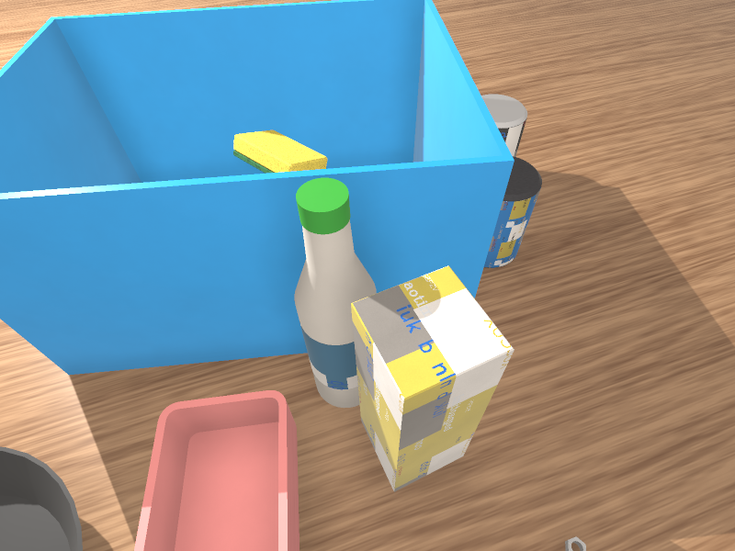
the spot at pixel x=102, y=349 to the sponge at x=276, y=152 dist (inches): 10.2
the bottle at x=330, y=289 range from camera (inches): 11.0
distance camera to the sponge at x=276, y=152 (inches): 18.5
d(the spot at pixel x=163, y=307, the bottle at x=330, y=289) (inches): 6.6
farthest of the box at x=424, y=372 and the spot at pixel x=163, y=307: spot at pixel x=163, y=307
